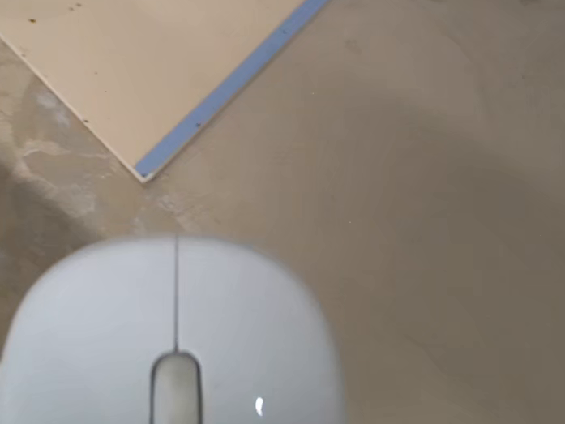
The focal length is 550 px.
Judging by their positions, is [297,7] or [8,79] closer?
[8,79]

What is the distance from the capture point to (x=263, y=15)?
0.28m

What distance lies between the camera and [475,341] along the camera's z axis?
0.850 feet

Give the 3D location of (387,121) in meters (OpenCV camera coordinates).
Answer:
(0.047, -0.041, 0.277)

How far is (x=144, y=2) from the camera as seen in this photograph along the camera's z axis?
10.34 inches

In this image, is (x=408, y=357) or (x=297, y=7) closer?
(x=408, y=357)

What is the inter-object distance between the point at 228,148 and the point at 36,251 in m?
0.10

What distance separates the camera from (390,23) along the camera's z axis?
0.954ft

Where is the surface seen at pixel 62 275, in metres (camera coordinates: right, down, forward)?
(-0.037, 0.010, 0.087)

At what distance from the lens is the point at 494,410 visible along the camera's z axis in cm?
25.4

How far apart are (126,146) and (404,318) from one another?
14.3 centimetres

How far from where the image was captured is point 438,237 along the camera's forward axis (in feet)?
0.88

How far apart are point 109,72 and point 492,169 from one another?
0.610 feet

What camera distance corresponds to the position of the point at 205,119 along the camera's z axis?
0.26 meters

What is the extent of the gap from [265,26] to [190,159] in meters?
0.07

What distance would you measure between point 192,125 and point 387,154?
0.09 meters

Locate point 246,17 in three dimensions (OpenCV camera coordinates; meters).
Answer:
(-0.020, -0.090, 0.272)

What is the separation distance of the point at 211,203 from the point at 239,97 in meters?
0.05

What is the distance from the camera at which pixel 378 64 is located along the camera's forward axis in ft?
0.93

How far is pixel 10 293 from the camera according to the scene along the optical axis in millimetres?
222
